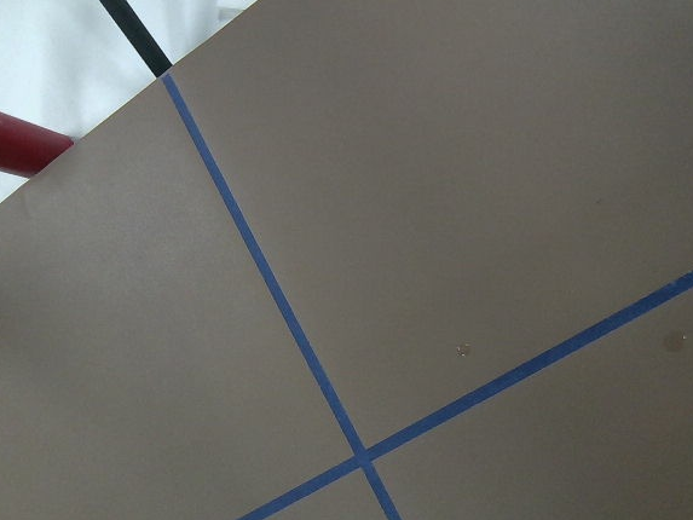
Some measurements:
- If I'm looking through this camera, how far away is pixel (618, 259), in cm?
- roughly 40.5 centimeters
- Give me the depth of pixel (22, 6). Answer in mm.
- roughly 749 millimeters
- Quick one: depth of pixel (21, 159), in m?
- roughly 0.632 meters
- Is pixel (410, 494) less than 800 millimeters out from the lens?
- yes
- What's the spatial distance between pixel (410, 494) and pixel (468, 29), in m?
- roughly 0.374 meters
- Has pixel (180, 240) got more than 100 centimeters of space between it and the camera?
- no
